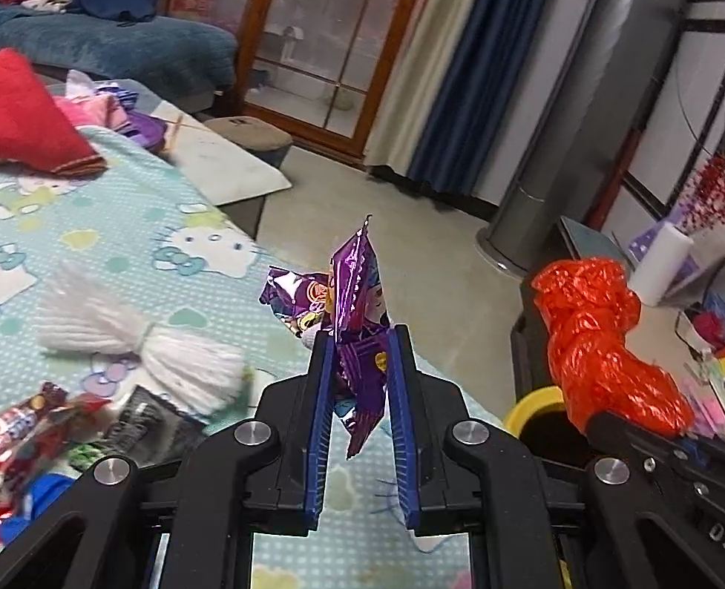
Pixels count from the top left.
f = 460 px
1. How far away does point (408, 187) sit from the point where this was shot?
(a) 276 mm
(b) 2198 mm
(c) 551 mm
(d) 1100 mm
b
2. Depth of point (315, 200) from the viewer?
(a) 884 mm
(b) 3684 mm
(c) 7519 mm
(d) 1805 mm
d
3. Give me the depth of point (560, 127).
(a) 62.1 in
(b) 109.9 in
a
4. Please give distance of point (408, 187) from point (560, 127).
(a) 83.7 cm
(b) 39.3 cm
a
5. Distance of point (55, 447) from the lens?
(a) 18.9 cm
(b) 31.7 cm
a
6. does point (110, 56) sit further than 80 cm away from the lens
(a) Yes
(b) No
a
